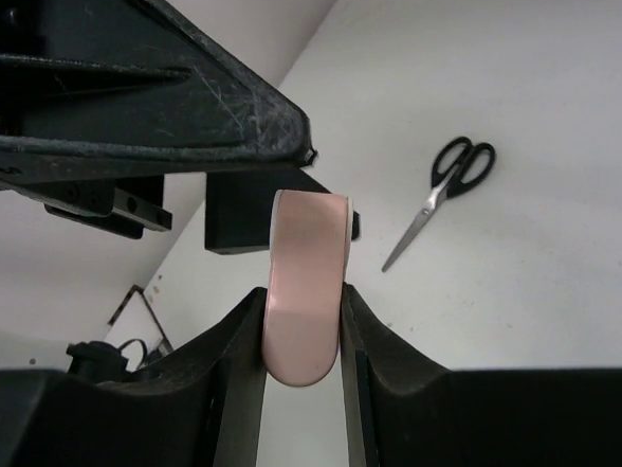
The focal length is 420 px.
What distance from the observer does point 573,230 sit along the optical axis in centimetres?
30.4

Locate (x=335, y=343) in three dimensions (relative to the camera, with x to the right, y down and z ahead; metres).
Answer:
(0.007, 0.033, 0.123)

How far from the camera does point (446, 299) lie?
13.76 inches

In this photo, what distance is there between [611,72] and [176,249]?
688 mm

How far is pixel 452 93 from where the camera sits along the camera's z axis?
46.9cm

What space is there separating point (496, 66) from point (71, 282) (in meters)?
0.755

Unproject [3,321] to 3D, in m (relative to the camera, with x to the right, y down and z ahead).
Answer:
(-0.529, 0.151, 0.721)

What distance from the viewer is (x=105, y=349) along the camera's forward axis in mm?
492

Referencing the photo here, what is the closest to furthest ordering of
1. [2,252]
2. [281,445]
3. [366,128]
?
[281,445], [366,128], [2,252]

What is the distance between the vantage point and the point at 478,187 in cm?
38.2

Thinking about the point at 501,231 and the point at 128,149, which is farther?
the point at 501,231

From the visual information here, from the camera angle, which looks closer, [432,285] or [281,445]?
[432,285]

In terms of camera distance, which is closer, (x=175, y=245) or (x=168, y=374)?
(x=168, y=374)

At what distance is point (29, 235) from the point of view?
70.2 centimetres

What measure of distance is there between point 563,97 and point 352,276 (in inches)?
10.08

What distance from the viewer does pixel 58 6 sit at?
113 mm

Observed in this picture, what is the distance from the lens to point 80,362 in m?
0.472

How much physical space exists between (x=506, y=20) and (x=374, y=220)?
10.72 inches

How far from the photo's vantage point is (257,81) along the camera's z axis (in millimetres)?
100

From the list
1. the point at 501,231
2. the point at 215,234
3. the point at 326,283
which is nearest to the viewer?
the point at 326,283

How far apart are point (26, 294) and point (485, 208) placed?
29.57 inches

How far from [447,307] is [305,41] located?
69.4 cm

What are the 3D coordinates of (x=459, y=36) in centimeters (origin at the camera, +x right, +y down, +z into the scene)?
(18.2, -24.1, 50.9)
